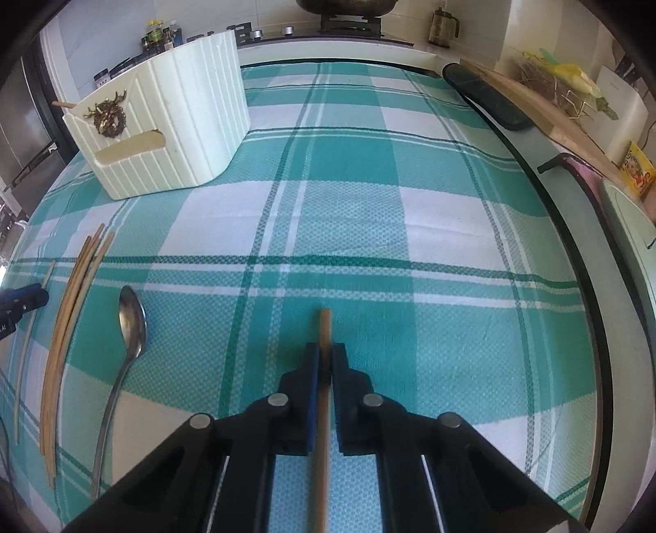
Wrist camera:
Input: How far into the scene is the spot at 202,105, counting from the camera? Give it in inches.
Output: 5.4 in
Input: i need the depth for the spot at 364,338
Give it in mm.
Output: 129 mm
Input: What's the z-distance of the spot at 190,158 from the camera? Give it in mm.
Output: 164 mm
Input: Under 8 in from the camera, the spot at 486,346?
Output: yes
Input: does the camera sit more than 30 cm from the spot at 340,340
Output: no
